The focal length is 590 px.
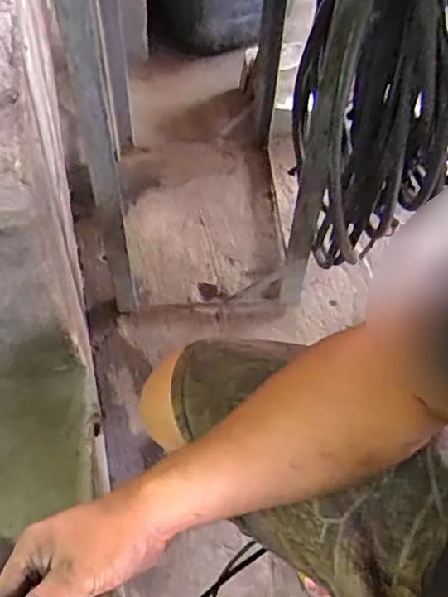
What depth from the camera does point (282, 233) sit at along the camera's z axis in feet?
3.961

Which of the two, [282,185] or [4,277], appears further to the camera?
[282,185]

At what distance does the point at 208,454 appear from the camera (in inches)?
17.45

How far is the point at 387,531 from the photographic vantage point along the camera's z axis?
483mm

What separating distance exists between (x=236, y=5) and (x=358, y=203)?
3.075 ft

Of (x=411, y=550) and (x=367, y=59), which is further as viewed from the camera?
(x=367, y=59)

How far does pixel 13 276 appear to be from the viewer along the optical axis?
0.535m

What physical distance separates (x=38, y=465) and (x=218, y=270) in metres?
0.596

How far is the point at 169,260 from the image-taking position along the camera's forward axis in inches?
44.74

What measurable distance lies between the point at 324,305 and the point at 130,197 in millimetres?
451

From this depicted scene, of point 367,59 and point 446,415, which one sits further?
point 367,59

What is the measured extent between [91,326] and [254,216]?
0.436 metres

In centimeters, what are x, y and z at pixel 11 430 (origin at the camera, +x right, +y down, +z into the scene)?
(-24.8, 15.4, 65.8)

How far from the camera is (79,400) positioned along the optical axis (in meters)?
0.684

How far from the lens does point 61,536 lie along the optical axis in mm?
415

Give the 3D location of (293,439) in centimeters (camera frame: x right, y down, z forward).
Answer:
(5.2, 10.7, 44.3)

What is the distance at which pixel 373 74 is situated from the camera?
28.24 inches

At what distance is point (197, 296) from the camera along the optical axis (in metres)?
1.121

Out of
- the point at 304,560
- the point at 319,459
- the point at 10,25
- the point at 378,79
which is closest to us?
the point at 319,459

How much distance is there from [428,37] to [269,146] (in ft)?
2.224

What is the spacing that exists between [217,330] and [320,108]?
1.458 feet

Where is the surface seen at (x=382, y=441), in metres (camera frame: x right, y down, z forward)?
(0.119, 0.110, 0.451)

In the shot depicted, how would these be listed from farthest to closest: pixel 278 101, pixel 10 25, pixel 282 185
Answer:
pixel 278 101
pixel 282 185
pixel 10 25
